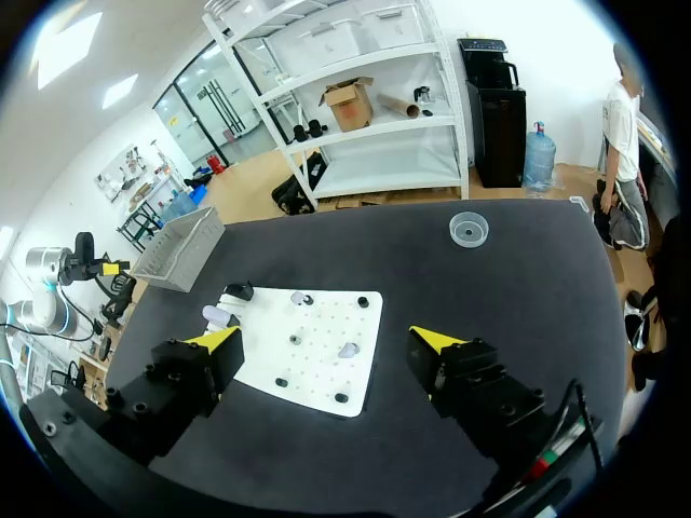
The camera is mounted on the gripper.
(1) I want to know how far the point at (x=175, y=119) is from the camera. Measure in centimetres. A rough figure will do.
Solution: Depth: 305 centimetres.
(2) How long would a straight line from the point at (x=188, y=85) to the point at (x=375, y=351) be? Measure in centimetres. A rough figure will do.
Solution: About 451 centimetres, straight-line.
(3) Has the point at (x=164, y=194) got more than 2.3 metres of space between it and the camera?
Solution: yes
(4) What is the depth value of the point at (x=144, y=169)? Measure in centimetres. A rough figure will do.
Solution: Maybe 290 centimetres.
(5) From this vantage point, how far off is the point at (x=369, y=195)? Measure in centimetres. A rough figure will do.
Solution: The camera is 163 centimetres from the point at (x=369, y=195).
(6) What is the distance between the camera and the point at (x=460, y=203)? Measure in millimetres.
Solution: Its depth is about 338 millimetres.
